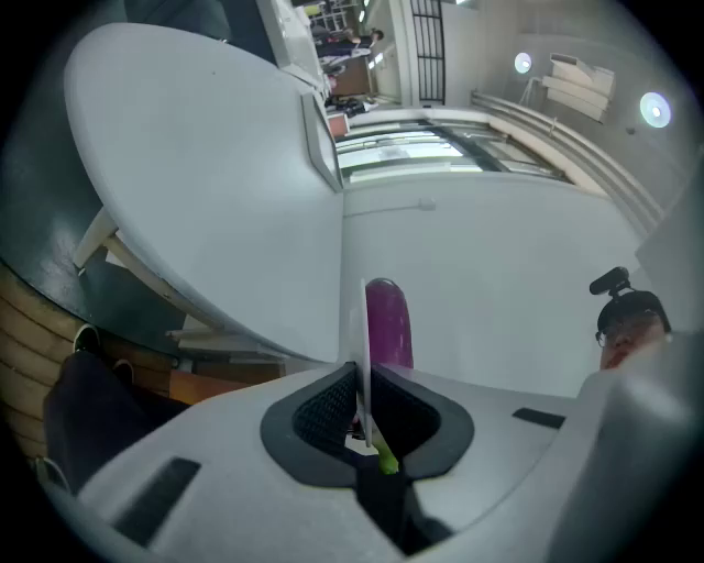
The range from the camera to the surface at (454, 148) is 79.0 inches.
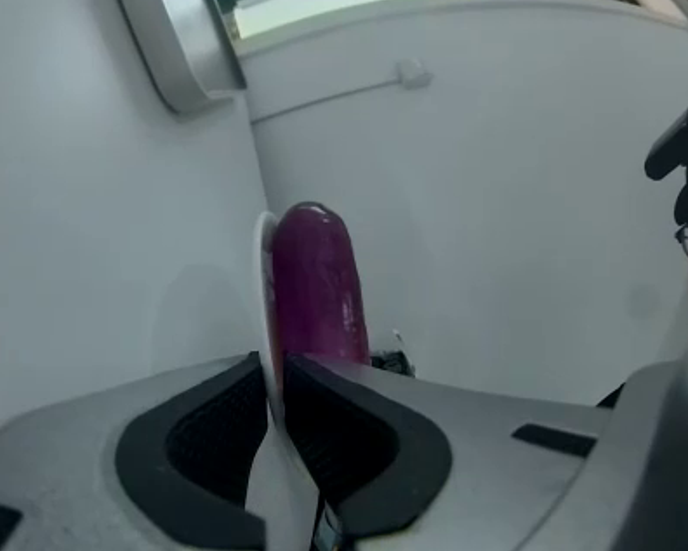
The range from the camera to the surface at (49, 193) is 2.2 inches.
